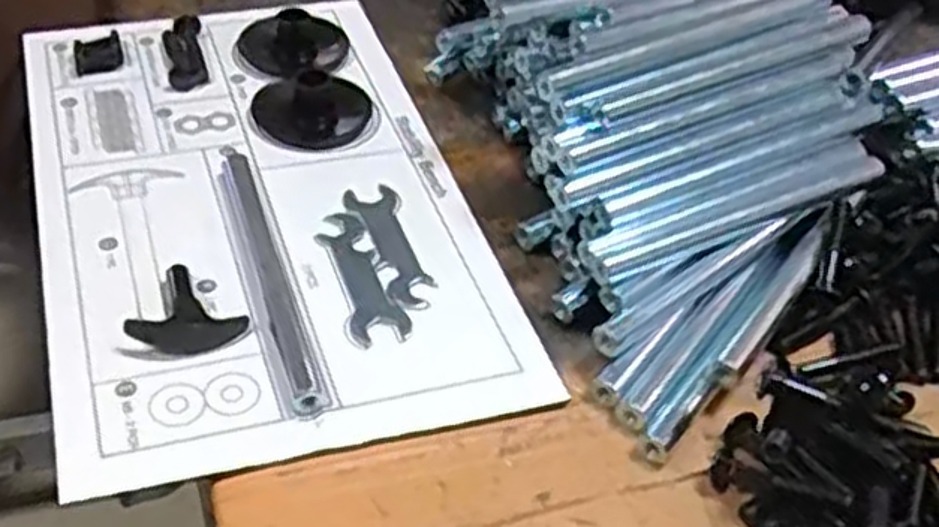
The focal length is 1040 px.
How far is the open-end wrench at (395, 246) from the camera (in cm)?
54.5
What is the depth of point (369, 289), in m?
0.525
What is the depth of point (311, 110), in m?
0.605
